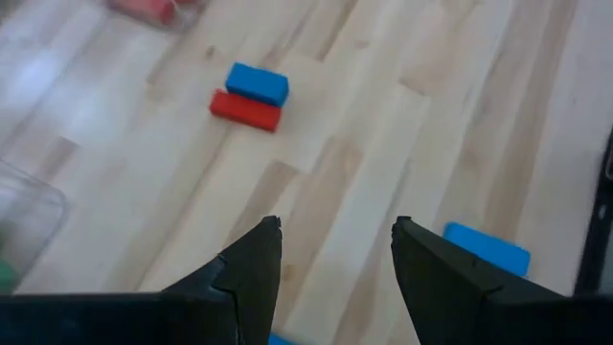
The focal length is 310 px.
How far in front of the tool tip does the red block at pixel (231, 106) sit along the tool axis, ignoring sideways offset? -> 0.236 m
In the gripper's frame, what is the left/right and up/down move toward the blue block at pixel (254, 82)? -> 0.068 m left, 0.036 m up
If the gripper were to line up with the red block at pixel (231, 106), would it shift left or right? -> left
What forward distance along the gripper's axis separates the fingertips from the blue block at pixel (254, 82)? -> 0.237 m
